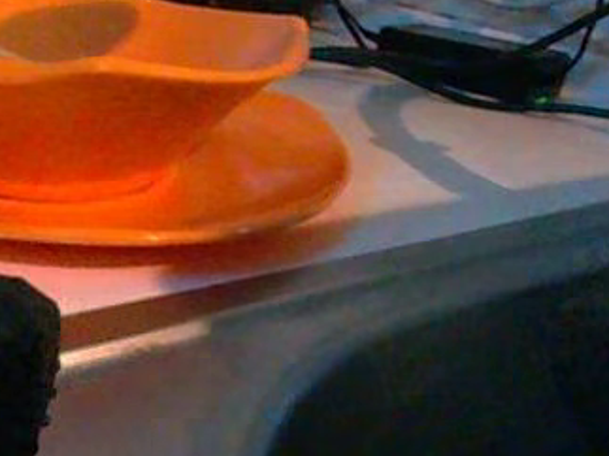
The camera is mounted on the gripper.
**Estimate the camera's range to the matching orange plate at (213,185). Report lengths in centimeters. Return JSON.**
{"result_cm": 29.7}

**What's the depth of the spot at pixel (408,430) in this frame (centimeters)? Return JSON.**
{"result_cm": 24.0}

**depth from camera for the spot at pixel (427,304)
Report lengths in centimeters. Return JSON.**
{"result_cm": 24.6}

